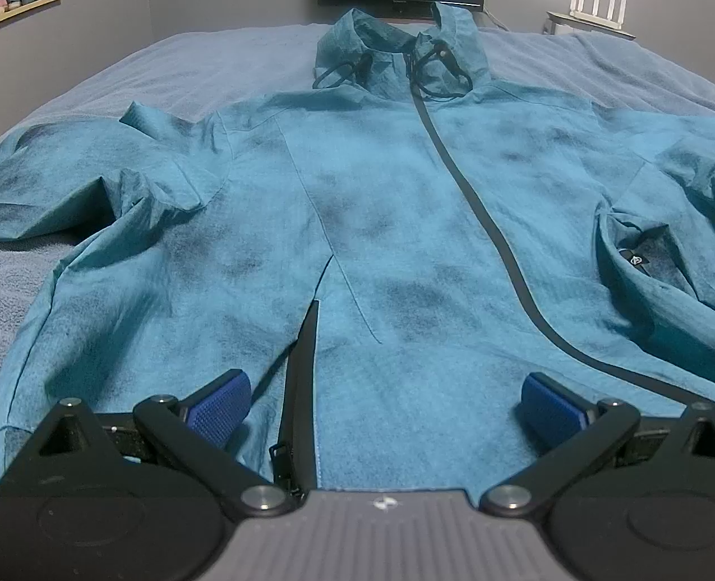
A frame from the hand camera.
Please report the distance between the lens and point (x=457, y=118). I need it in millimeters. Around 481 mm.
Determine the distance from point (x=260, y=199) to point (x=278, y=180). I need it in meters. The distance is about 0.032 m.
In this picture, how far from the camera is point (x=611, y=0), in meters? Somewhere near 1.456 m.
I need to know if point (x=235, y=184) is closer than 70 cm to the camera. Yes
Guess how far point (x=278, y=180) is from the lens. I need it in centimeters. It's roughly 38.2 cm from the lens.
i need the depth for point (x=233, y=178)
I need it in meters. Estimated at 0.383 m.
